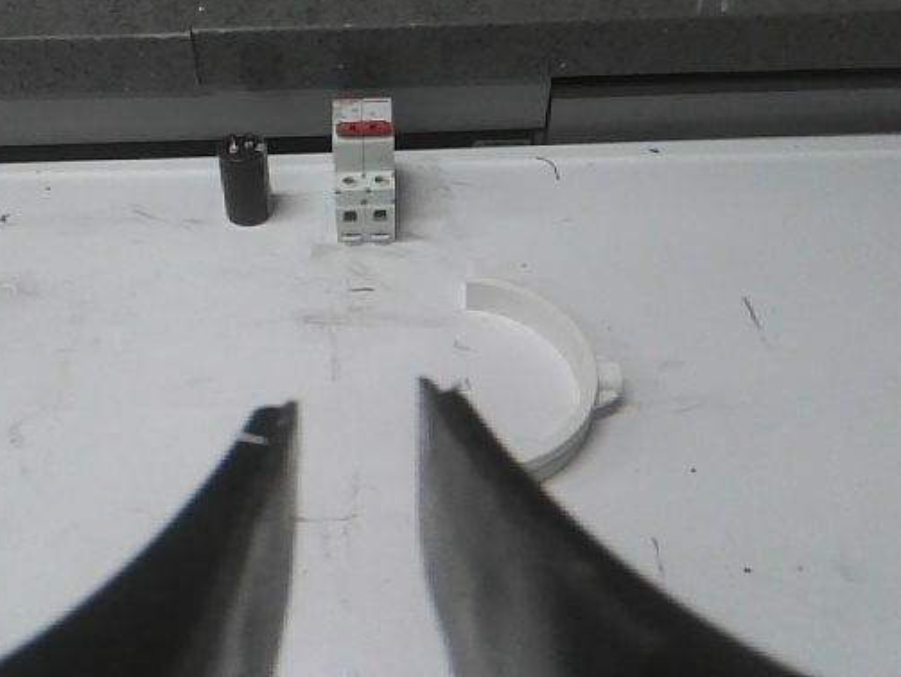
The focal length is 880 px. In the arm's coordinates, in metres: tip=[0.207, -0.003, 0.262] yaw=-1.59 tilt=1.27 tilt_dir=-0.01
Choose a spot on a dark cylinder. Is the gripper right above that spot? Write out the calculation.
Dark cylinder: at (241, 155)
Where the gripper would land: below the picture
Error right in the picture ≈ -0.075 m
Error up in the picture ≈ 0.358 m
Picture right, in the arm's axes = (cos(yaw), sin(yaw)) = (cos(-1.59), sin(-1.59)) = (-0.019, -1.000)
Picture up, in the arm's axes = (-sin(yaw), cos(yaw)) = (1.000, -0.019)
Move = error right × picture right + error up × picture up = -0.075 × (-0.019, -1.000) + 0.358 × (1.000, -0.019) = (0.359, 0.068) m
Goal = tip + move = (0.207, -0.003) + (0.359, 0.068) = (0.566, 0.065) m
Distance to move = √(0.359² + 0.068²) = 0.365 m
Lined up (within 0.02 m)? 0.365 ≥ 0.02, so no
